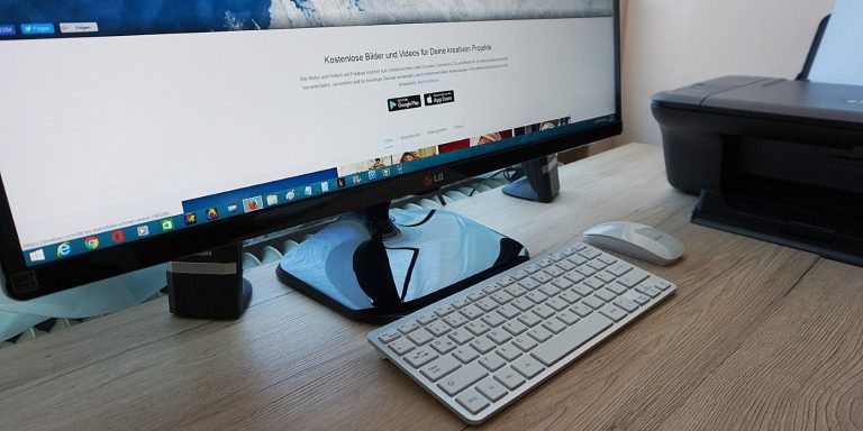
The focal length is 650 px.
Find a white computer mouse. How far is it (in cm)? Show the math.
Pixel: (636, 241)
Edge pixels: (586, 230), (682, 251)
Apparent size = √((682 − 586)² + (251 − 230)²) = 98 px
Actual size ≈ 10.7 cm
Depth = focal length × actual size / apparent size = 650 × 10.7 / 98 = 71.0 cm
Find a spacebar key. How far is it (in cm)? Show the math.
Pixel: (571, 339)
Edge pixels: (537, 359), (607, 318)
Apparent size = √((607 − 537)² + (359 − 318)²) = 81 px
Actual size ≈ 6.6 cm
Depth = focal length × actual size / apparent size = 650 × 6.6 / 81 = 53.0 cm
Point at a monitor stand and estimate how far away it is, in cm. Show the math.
Pixel: (396, 260)
Edge pixels: (279, 274), (524, 247)
Apparent size = √((524 − 279)² + (274 − 247)²) = 246 px
Actual size ≈ 25.4 cm
Depth = focal length × actual size / apparent size = 650 × 25.4 / 246 = 67.1 cm
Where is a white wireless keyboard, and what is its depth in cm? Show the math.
Pixel: (517, 328)
Edge pixels: (405, 370), (672, 283)
Apparent size = √((672 − 405)² + (370 − 283)²) = 281 px
Actual size ≈ 23.4 cm
Depth = focal length × actual size / apparent size = 650 × 23.4 / 281 = 54.1 cm
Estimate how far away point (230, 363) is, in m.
0.54
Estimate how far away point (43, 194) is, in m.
0.45
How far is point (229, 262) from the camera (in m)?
0.60
